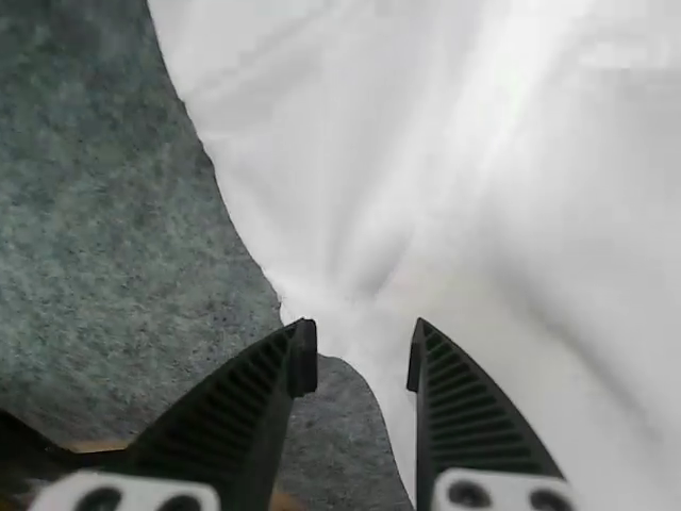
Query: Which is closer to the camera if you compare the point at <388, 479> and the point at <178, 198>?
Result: Looking at the point at <388, 479> and the point at <178, 198>, the camera sits closer to the point at <178, 198>.
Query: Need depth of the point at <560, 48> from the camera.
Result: The distance from the camera to the point at <560, 48> comes out to 122 millimetres.
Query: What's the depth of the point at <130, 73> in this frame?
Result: The distance from the camera to the point at <130, 73> comes out to 125 millimetres.
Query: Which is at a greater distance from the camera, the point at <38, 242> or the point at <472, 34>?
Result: Of the point at <38, 242> and the point at <472, 34>, the one sitting further away is the point at <38, 242>.
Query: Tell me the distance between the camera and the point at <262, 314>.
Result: The picture puts the point at <262, 314> at a depth of 159 millimetres.
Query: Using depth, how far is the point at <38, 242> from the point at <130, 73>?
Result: The segment joining the point at <38, 242> and the point at <130, 73> has a length of 62 millimetres.
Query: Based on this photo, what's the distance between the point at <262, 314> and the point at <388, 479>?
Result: The straight-line distance between the point at <262, 314> and the point at <388, 479> is 91 millimetres.
